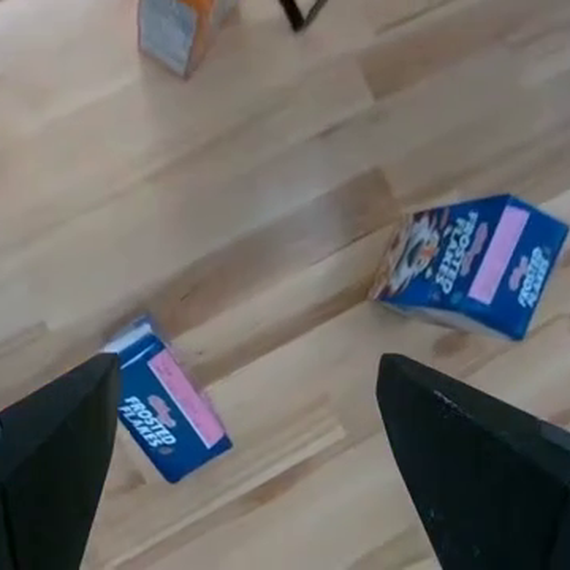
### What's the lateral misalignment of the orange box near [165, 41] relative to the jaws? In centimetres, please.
left: 4.0 centimetres

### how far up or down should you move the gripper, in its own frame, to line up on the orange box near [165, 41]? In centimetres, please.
up: 9.3 centimetres

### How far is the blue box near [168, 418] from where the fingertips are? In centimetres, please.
15.7 centimetres

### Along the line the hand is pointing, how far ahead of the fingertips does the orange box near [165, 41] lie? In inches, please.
10.6 inches

